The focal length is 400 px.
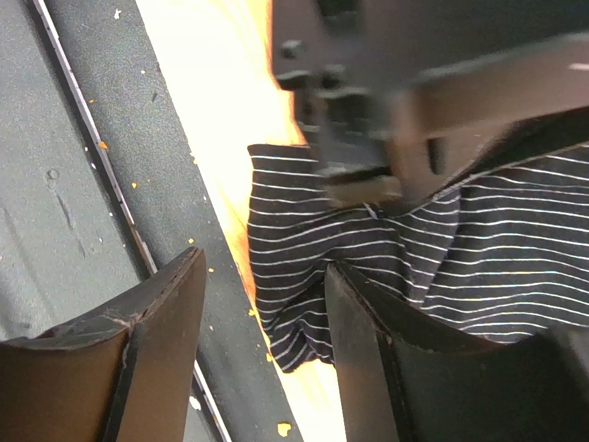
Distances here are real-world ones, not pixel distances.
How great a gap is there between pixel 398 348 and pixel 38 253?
0.150 m

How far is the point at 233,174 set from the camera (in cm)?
16.0

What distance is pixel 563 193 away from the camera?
0.158m

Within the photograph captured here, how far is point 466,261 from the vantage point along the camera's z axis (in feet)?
0.517

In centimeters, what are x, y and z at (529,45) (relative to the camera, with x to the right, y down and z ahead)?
(2.3, -1.7, 4.1)

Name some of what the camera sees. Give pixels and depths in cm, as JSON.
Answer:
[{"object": "underwear", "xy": [526, 248], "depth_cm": 16.1}, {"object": "black mounting rail", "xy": [78, 94], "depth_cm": 16.2}]

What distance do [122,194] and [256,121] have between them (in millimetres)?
70

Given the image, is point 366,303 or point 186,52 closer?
point 366,303

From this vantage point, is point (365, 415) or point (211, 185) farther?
point (211, 185)

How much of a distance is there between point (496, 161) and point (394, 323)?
5.4cm

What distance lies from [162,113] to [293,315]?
0.338 ft

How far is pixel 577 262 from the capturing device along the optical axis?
16.4cm

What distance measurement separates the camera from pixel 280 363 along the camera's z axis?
0.173m

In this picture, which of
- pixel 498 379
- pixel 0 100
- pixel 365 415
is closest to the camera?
pixel 498 379

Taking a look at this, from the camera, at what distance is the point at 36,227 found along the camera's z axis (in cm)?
15.3

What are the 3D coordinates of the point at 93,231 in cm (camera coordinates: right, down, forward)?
(-8.2, 0.4, 15.6)

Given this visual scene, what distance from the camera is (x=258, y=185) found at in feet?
0.505

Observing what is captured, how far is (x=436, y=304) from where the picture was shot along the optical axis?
160 millimetres
